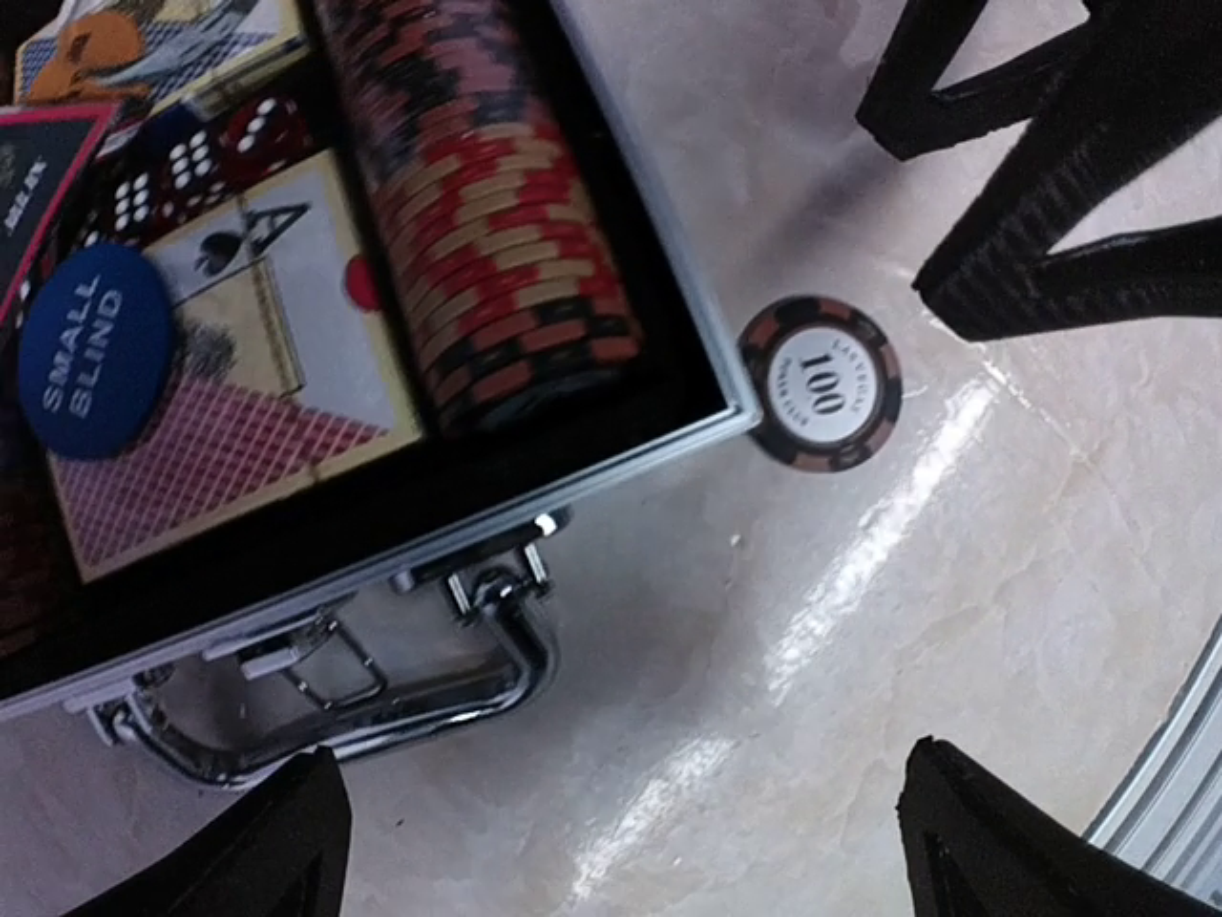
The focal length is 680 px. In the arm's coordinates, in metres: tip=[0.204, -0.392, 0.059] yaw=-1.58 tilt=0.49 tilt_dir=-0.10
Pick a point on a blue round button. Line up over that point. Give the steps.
Blue round button: pixel (96, 358)
Where the gripper would land: (608, 692)
Error right in the picture ≈ -0.109 m
Error up in the picture ≈ 0.076 m
Picture right, in the arm's axes = (cos(yaw), sin(yaw)) = (cos(-1.58), sin(-1.58)) = (-0.009, -1.000)
Picture up, in the arm's axes = (-sin(yaw), cos(yaw)) = (1.000, -0.009)
Move = error right × picture right + error up × picture up = -0.109 × (-0.009, -1.000) + 0.076 × (1.000, -0.009) = (0.077, 0.108) m
Target = tip + move = (0.204, -0.392) + (0.077, 0.108) = (0.281, -0.284) m
Length of the move = √(0.077² + 0.108²) = 0.133 m
Lined up before moving (within 0.02 m)? 0.133 ≥ 0.02, so no
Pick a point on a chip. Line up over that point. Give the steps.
Chip: pixel (821, 362)
Where the gripper would land: (608, 692)
Error right in the picture ≈ 0.051 m
Error up in the picture ≈ 0.073 m
Picture right, in the arm's axes = (cos(yaw), sin(yaw)) = (cos(-1.58), sin(-1.58)) = (-0.009, -1.000)
Picture up, in the arm's axes = (-sin(yaw), cos(yaw)) = (1.000, -0.009)
Move = error right × picture right + error up × picture up = 0.051 × (-0.009, -1.000) + 0.073 × (1.000, -0.009) = (0.073, -0.052) m
Target = tip + move = (0.204, -0.392) + (0.073, -0.052) = (0.277, -0.444) m
Length of the move = √(0.073² + (-0.052)²) = 0.090 m
Lined up before moving (within 0.02 m)? 0.090 ≥ 0.02, so no
